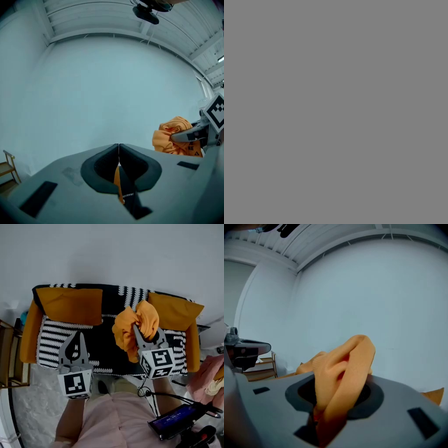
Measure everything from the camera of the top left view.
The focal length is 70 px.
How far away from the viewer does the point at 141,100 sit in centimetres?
64.0

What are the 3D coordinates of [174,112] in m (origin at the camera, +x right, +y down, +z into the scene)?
(0.826, 0.010, 0.660)

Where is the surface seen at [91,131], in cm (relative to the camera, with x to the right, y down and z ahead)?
(-18.1, 16.8, 55.0)

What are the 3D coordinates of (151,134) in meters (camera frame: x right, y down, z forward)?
(0.400, 0.232, 0.586)

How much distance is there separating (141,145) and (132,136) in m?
0.143

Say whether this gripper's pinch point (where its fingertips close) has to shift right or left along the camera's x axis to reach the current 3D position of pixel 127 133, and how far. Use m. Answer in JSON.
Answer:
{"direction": "right", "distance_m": 0.120}

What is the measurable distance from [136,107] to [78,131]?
1.930 ft

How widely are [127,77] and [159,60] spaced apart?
83.1 centimetres

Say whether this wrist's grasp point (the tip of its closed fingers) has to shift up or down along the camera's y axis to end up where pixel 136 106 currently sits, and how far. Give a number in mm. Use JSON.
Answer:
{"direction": "up", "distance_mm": 107}

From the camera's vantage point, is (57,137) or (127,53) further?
(127,53)

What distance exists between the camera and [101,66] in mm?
672

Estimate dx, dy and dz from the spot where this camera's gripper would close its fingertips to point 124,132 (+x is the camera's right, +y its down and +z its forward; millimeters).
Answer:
(96, 128, 464)

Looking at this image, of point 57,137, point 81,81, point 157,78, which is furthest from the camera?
point 157,78

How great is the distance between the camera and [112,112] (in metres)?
0.595

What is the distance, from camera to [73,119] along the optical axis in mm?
550

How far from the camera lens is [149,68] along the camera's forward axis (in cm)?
74.4

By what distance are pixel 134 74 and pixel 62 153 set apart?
1138 millimetres

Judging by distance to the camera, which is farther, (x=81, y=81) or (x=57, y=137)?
(x=81, y=81)

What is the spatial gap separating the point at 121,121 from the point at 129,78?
478 mm

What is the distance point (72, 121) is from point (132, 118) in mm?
550

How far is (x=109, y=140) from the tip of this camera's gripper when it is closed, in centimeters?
48.3

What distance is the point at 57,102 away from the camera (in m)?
0.559

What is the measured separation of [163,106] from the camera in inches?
25.84

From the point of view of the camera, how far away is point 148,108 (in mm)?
632

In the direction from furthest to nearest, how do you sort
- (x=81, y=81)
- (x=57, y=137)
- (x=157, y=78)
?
(x=157, y=78) > (x=81, y=81) > (x=57, y=137)

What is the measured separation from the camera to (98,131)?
0.556 metres

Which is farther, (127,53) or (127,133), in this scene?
(127,53)
